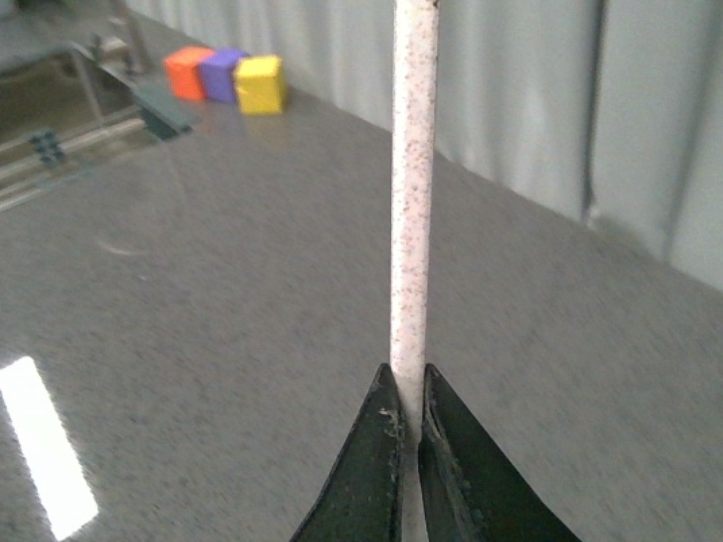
**how far between the point at x=352, y=374 and the point at x=185, y=372
[cm]**
Approx. 14.4 cm

**How far does the camera sit from the point at x=185, y=372? [cm]**
Approx. 45.5 cm

**Tell me which of the point at x=716, y=192 and the point at x=528, y=182 sits nearer to the lens.**
The point at x=716, y=192

**Is the point at x=336, y=484 farther from the camera than the point at x=352, y=374, or is it the other way around?**
The point at x=352, y=374

**Distance of the point at x=70, y=221 from the lens? [cm]**
Approx. 64.6 cm

**What depth does the camera see the point at x=242, y=340 at? [cm]**
Approx. 47.8 cm

**distance the point at x=528, y=182 and the point at x=716, y=192
[cm]**
Approx. 19.1 cm

